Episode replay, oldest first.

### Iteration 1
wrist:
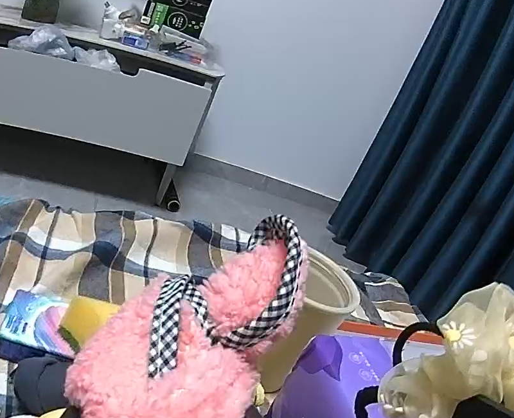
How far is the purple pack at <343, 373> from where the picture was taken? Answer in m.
0.3 meters
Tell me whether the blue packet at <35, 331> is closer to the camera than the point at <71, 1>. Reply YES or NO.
YES
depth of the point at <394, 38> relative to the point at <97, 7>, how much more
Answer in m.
0.3 meters
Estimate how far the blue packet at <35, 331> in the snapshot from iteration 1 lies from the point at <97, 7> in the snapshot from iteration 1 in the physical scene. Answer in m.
1.4 meters
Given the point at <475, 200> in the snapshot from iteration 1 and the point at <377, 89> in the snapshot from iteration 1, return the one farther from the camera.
the point at <377, 89> in the snapshot from iteration 1

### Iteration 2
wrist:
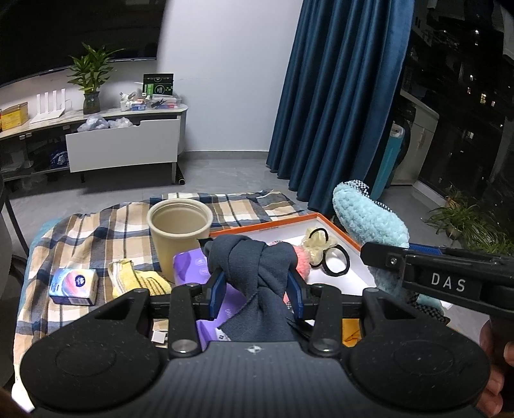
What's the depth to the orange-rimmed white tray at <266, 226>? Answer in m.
0.4 meters
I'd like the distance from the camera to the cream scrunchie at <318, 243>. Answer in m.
0.4 meters
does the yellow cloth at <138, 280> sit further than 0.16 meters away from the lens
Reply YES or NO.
YES
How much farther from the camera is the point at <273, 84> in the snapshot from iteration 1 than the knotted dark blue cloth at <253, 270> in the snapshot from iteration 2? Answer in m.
1.6 meters

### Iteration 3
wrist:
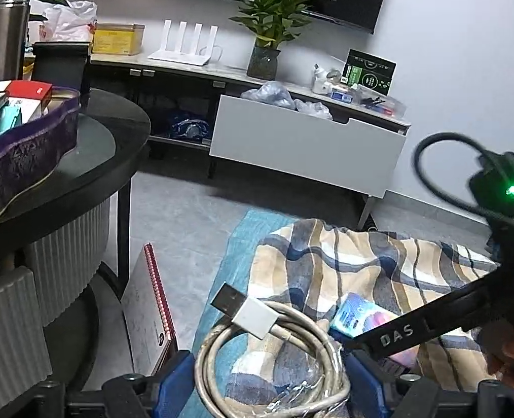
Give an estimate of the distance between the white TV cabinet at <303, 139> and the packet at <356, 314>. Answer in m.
0.9 meters
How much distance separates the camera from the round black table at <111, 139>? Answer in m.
0.5 meters
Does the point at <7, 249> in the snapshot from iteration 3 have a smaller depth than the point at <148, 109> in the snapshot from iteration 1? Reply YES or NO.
YES
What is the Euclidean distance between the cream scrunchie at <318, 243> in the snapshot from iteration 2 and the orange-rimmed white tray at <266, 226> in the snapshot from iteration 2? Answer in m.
0.1 meters
